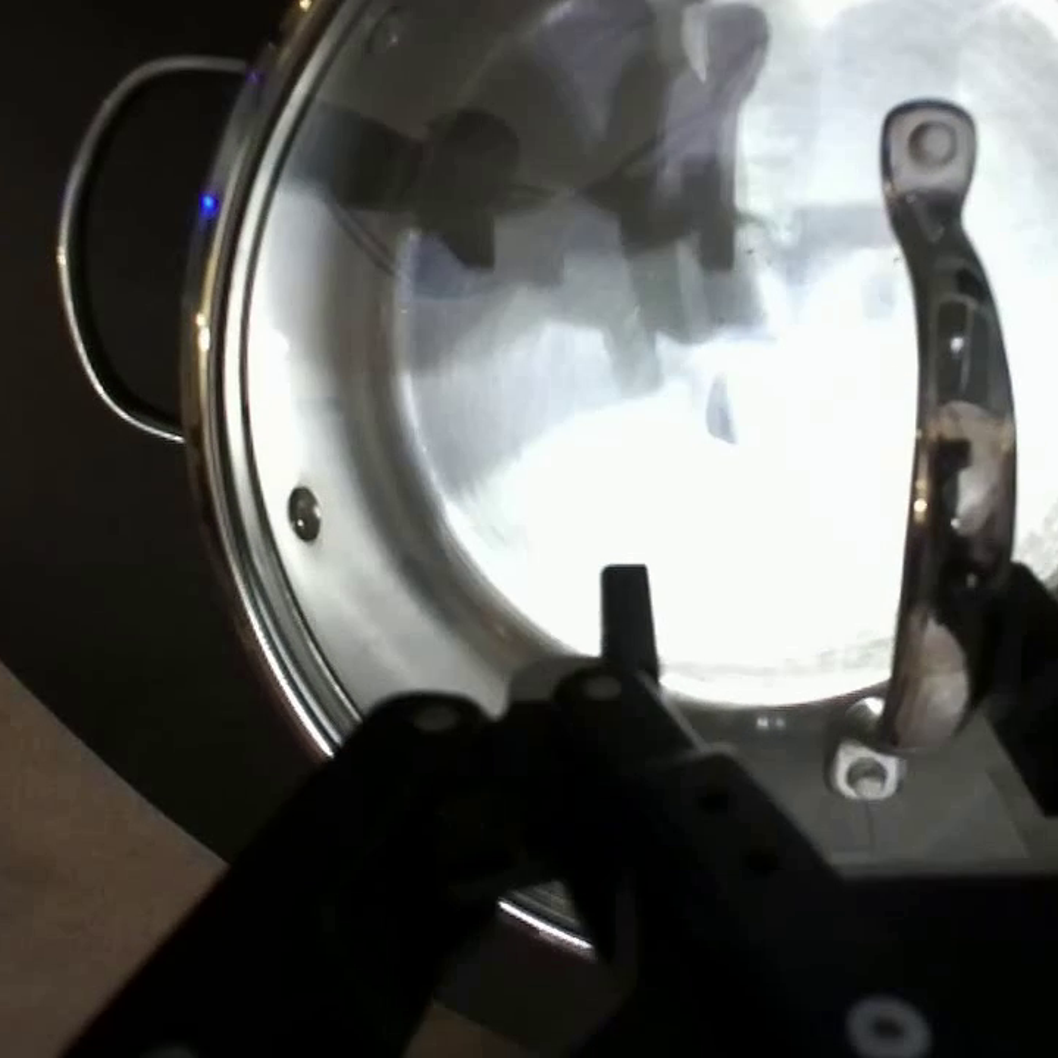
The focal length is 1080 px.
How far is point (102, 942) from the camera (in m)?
1.308
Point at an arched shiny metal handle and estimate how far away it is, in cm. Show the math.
Pixel: (957, 548)
Edge pixels: (943, 743), (951, 107)
Size in pixels = √((951 - 943)² + (743 - 107)²) = 636 px
True size ≈ 9.5 cm
Distance from the camera = focal length · true size / size in pixels = 1080 · 9.5 / 636 = 16.1 cm
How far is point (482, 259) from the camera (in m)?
0.300
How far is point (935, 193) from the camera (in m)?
0.161
